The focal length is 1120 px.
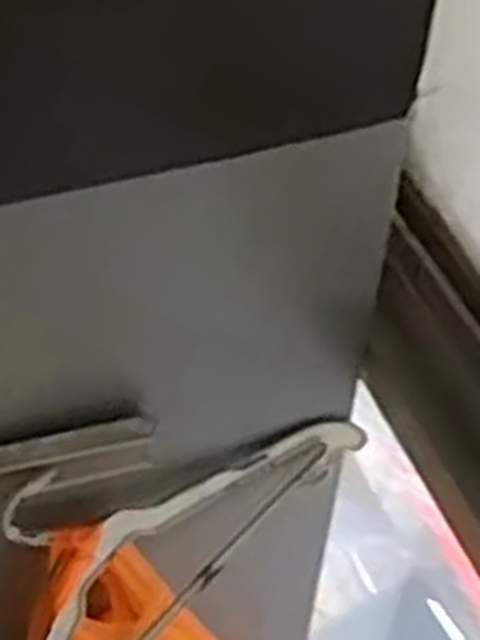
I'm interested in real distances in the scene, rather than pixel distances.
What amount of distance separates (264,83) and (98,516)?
0.343m

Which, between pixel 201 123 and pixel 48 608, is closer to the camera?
pixel 201 123

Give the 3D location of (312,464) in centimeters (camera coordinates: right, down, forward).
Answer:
(5.7, 11.5, 89.4)

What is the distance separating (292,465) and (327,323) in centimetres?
14.6

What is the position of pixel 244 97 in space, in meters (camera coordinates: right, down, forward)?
(0.002, -0.129, 0.670)

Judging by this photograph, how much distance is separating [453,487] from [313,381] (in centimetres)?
20.3

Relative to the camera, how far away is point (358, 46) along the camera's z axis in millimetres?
662

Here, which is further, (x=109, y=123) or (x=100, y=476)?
(x=100, y=476)

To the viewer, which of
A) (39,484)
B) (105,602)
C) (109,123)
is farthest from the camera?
(105,602)

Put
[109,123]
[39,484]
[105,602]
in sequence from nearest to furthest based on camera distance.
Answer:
1. [109,123]
2. [39,484]
3. [105,602]

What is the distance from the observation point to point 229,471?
870 mm

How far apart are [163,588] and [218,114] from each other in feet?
1.365

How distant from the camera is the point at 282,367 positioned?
98.1 cm

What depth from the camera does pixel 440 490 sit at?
32.02 inches

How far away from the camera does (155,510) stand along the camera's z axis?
2.773 feet

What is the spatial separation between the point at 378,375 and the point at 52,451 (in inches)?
9.77

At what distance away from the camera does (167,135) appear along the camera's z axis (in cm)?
67.6

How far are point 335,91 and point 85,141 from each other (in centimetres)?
14.9

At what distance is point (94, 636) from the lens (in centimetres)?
90.1

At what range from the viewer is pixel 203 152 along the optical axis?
68.7 cm

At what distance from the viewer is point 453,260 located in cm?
82.7

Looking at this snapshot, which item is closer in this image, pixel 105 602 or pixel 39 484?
pixel 39 484

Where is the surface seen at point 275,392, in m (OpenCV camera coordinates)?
(0.030, 0.063, 0.978)
